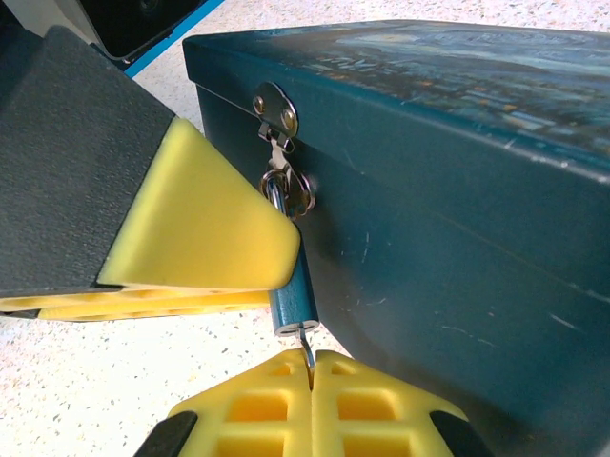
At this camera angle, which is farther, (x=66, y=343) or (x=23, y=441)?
(x=66, y=343)

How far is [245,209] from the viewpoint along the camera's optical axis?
0.254 ft

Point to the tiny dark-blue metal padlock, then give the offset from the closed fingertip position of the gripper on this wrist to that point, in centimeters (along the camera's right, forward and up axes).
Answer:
(294, 300), offset (-0.4, -0.8, 1.9)

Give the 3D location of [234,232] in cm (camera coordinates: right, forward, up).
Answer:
(-1.5, 7.6, 0.0)

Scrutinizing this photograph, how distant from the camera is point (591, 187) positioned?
1.70 inches

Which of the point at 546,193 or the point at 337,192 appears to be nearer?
the point at 546,193

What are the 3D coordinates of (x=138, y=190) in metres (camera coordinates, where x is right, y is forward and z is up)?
(-0.030, 0.066, 0.007)

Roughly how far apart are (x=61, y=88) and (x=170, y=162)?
2.5 centimetres

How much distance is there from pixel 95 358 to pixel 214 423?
23.8cm

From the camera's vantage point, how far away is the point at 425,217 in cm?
7.1

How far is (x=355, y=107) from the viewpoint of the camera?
69mm

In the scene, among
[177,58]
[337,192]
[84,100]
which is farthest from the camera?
[177,58]

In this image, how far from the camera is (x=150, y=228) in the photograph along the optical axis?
6.5cm

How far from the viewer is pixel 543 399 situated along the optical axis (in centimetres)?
6.5

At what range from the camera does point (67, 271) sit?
6.1cm

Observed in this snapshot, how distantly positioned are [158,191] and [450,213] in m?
0.050

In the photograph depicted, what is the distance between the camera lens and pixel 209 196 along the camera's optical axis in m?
0.072

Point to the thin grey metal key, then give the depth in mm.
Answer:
(307, 345), 87 mm

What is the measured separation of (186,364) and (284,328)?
16.0 cm
